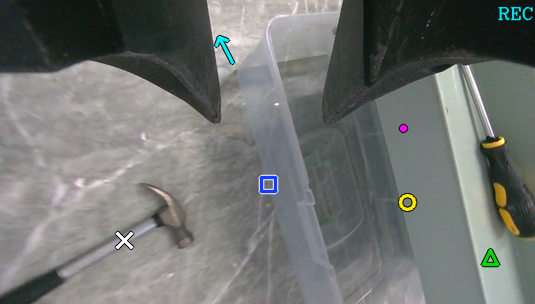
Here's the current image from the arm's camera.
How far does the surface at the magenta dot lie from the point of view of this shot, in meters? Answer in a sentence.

The range from the camera to the surface at the magenta dot is 0.244 metres.

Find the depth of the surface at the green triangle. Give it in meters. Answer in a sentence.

Judging by eye, the surface at the green triangle is 0.243 metres from the camera.

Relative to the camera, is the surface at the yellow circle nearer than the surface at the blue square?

yes

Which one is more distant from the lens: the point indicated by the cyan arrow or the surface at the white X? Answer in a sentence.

As for the point indicated by the cyan arrow and the surface at the white X, the farther away is the point indicated by the cyan arrow.

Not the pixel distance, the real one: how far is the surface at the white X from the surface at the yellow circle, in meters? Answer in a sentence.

The vector from the surface at the white X to the surface at the yellow circle has a length of 0.278 metres.

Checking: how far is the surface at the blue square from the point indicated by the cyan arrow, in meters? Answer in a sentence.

distance from the surface at the blue square to the point indicated by the cyan arrow is roughly 0.197 metres

